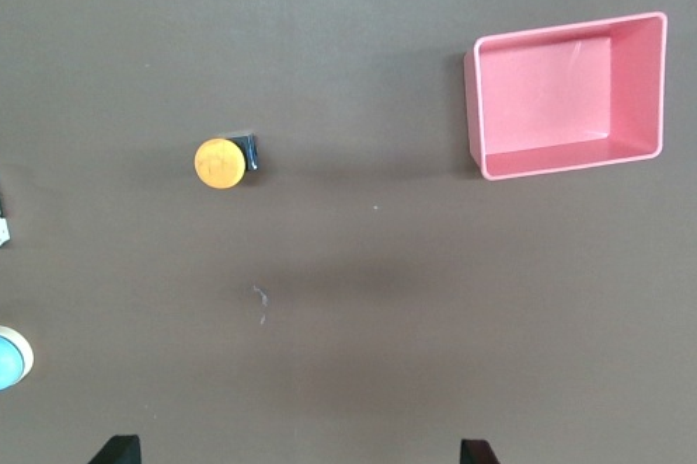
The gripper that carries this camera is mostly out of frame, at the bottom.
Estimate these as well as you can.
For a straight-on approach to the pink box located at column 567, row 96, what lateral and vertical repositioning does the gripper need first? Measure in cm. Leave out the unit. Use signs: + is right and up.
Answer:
[21.6, 16.5]
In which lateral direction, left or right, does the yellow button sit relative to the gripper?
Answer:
left
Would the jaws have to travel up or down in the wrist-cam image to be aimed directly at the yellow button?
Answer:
up
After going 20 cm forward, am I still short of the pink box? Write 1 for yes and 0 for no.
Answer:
1
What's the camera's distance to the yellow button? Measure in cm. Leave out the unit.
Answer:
42.0
